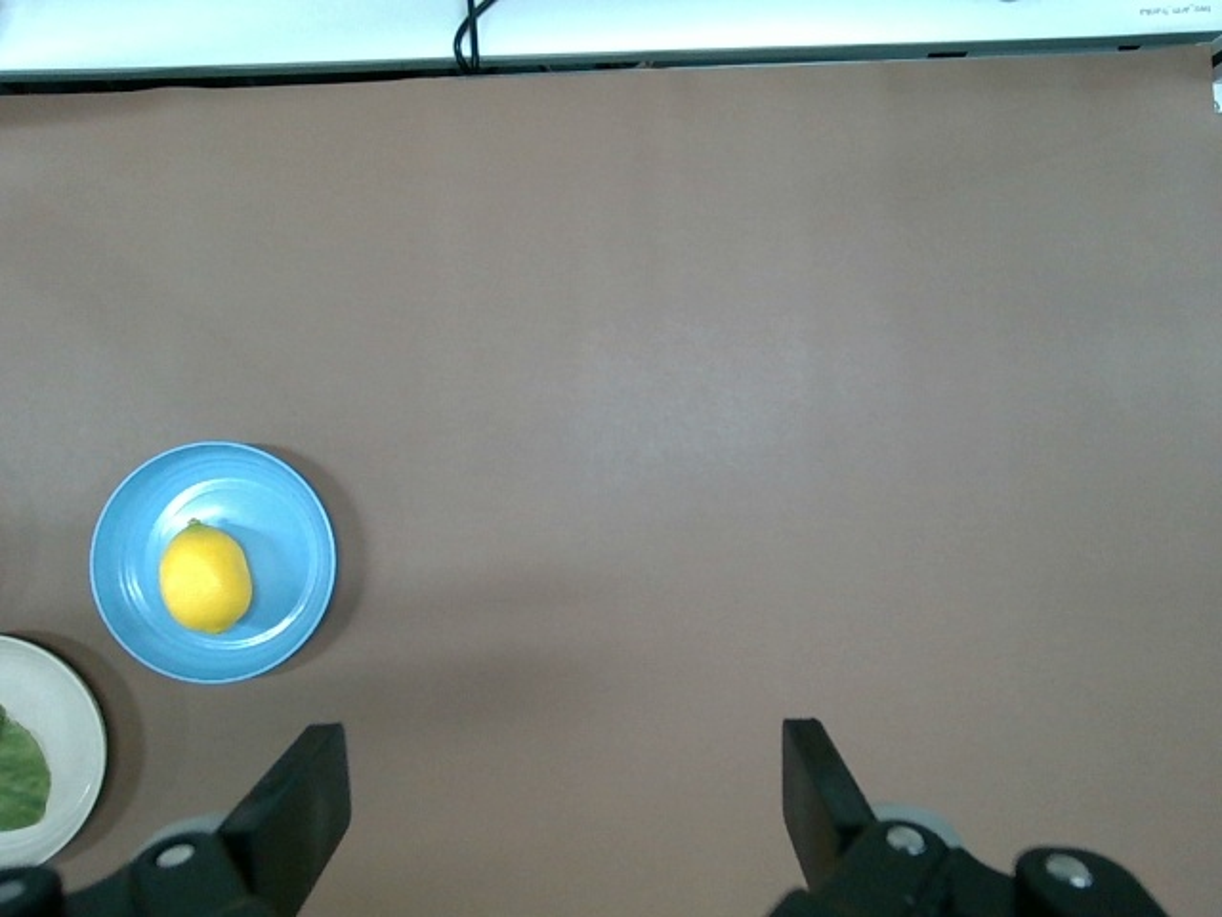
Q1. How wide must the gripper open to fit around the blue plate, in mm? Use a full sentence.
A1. The span of the blue plate from edge to edge is 197 millimeters.

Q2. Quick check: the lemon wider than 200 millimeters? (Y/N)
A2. N

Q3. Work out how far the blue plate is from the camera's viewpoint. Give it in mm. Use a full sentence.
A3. From the viewpoint of this photo, the blue plate is 619 millimeters away.

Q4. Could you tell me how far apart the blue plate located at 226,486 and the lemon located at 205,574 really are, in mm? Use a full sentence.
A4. The estimated distance from the lemon located at 205,574 to the blue plate located at 226,486 is 86 millimeters.

